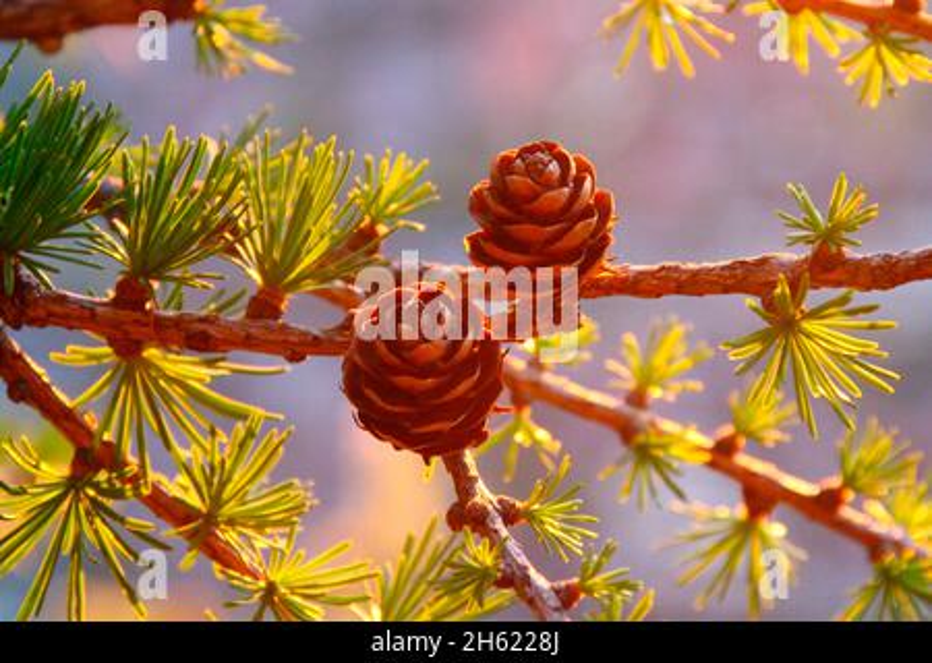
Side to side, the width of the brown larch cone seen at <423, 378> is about 1.0 inches.
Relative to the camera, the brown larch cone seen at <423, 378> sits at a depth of 10.2 inches.
